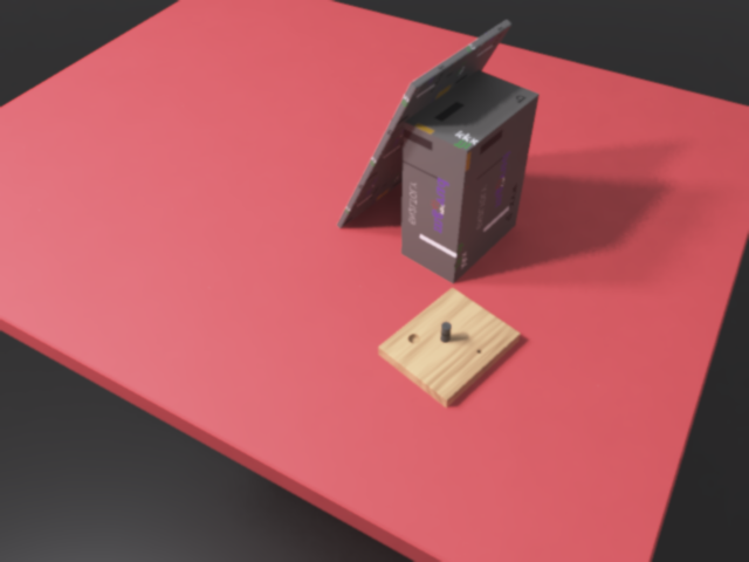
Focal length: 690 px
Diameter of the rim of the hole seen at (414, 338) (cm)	1
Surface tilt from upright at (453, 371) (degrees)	90
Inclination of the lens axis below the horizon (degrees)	47
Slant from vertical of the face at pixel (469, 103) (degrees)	90
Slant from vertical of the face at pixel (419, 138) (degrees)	0
